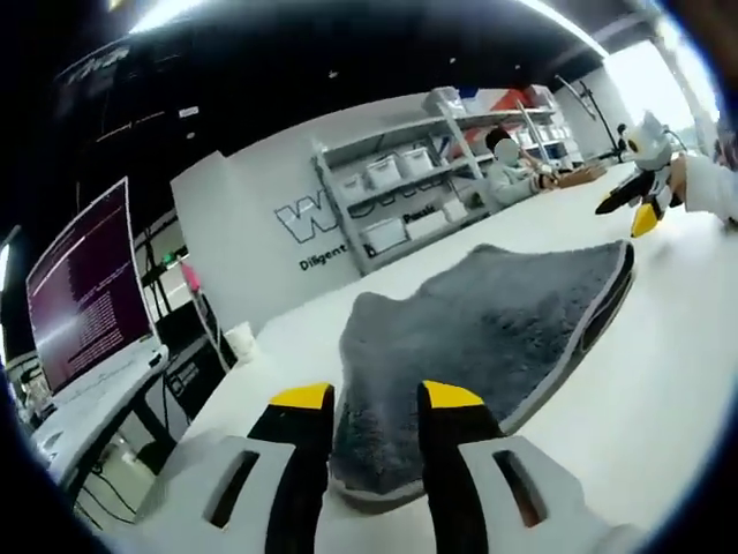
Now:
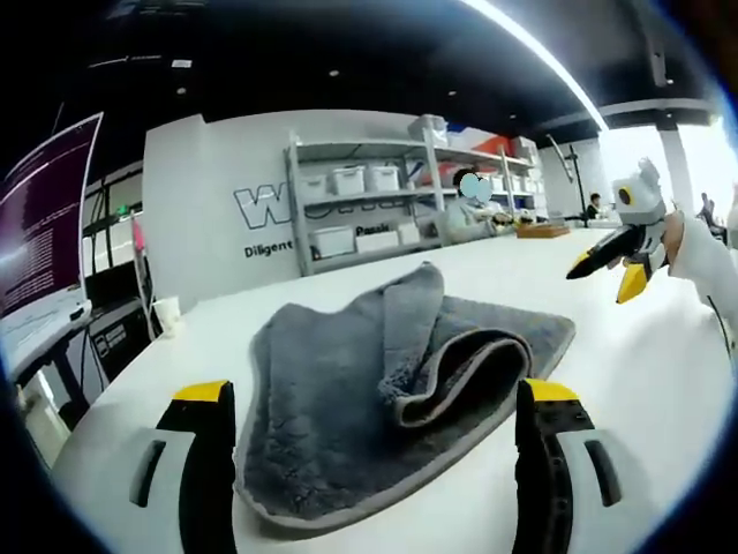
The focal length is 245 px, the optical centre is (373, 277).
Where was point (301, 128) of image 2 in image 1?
[321, 135]
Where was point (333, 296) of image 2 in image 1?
[401, 284]
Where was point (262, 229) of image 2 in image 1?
[312, 240]
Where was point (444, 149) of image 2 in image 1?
[464, 117]
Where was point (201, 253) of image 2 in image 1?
[258, 277]
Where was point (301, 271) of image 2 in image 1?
[360, 271]
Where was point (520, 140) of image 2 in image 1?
[533, 88]
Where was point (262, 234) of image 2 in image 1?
[313, 245]
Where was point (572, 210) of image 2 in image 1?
[603, 148]
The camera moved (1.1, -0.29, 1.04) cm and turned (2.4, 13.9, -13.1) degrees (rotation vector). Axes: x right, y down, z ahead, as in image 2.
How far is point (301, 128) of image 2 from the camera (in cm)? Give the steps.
Match in image 1: (321, 135)
Lens distortion: too large to triangulate
Depth by eye: about 245.2 cm
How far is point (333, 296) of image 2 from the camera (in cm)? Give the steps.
Match in image 1: (401, 284)
Lens distortion: small
Without the rotation = (401, 284) rotated by (-2.4, -13.9, 13.1) degrees = (338, 294)
Parallax in x = 338 - 333 = 5 px, too small to triangulate
Depth by eye: about 59.7 cm
